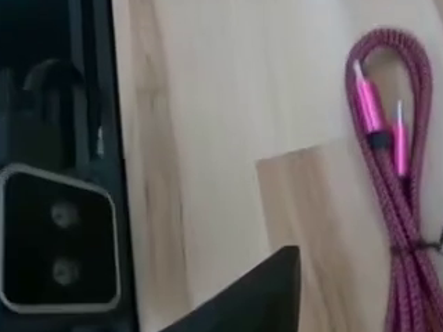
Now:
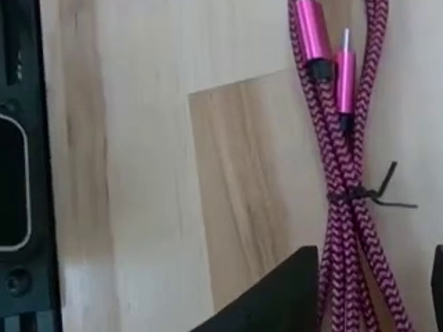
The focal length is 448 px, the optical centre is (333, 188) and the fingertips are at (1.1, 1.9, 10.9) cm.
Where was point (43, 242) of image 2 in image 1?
[126, 299]
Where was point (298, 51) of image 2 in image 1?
[358, 124]
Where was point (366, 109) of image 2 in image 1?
[419, 168]
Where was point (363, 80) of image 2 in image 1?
[414, 143]
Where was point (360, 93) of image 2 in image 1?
[413, 154]
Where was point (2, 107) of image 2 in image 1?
[89, 181]
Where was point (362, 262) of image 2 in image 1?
[429, 308]
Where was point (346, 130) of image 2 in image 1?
[404, 188]
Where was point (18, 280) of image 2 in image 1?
out of view
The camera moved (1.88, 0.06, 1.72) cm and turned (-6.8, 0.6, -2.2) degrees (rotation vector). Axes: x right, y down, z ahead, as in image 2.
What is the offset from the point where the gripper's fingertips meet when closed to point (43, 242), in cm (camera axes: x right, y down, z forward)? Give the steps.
Same point in image 1: (126, 299)
Lens distortion: small
Without the rotation = (126, 299) rotated by (6.8, -0.6, 2.2) degrees = (122, 236)
Parallax in x = 122 − 43 = 79 px
Pixels from centre = 122 − 333 = -211 px
Depth = (focal length × move right − pixels from centre × move ahead) ÷ parallax = (448 × 1.88 − (-211) × 1.72) ÷ 79 = (842.24 − (-362.92)) ÷ 79 = 1205.16 ÷ 79 = 15.3 cm
Right of the camera ≈ -10.1 cm
Down from the camera ≈ 1.9 cm
Offset = (right, down, depth) − fingertips = (-10.1, 1.9, 15.3) − (1.1, 1.9, 10.9) = (-11.2, 0.0, 4.4) cm
Between the fingers? no
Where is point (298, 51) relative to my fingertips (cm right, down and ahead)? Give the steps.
Same point in image 1: (358, 124)
Lens distortion: small
Without the rotation = (358, 124) rotated by (6.8, -0.6, 2.2) degrees = (357, 70)
Parallax in x = 357 − 298 = 59 px
Pixels from centre = 357 − 333 = 24 px
Depth = (focal length × move right − pixels from centre × move ahead) ÷ parallax = (448 × 1.88 − 24 × 1.72) ÷ 59 = (842.24 − 41.28) ÷ 59 = 800.96 ÷ 59 = 13.6 cm
Right of the camera = (x − centre x) × depth ÷ focal length = (298 − 333) × 13.6 ÷ 448 = -1.1 cm
Down from the camera = (y − centre y) × depth ÷ focal length = (51 − 188) × 13.6 ÷ 448 = -4.2 cm
Offset = (right, down, depth) − fingertips = (-1.1, -4.2, 13.6) − (1.1, 1.9, 10.9) = (-2.2, -6.1, 2.7) cm
Between the fingers? no
